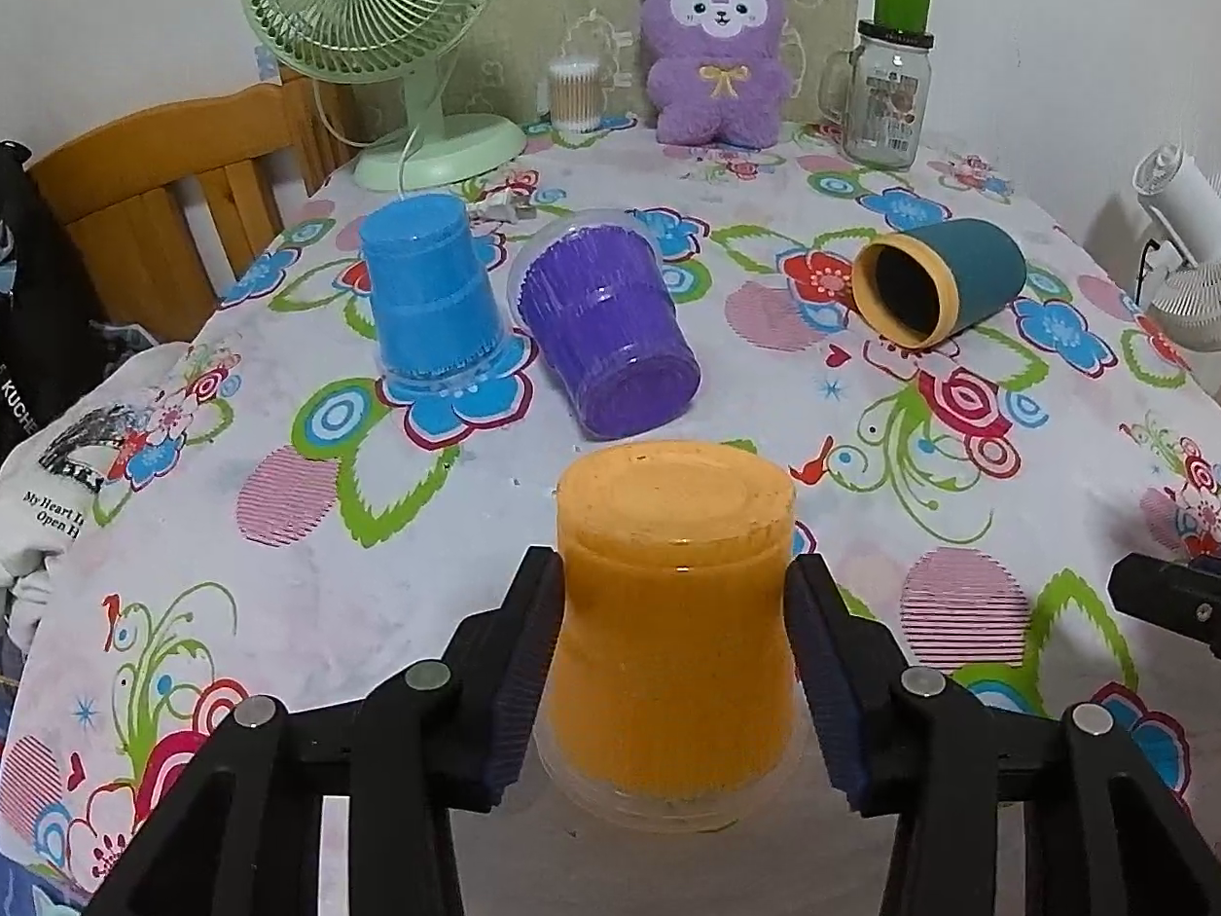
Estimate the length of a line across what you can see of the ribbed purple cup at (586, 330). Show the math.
Real size ≈ 6.0 cm
Opposite edges: (538, 348), (672, 301)
Apparent size = √((672 - 538)² + (348 - 301)²) = 142 px
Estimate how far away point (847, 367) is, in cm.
29.7
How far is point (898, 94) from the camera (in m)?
0.46
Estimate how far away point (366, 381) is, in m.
0.28
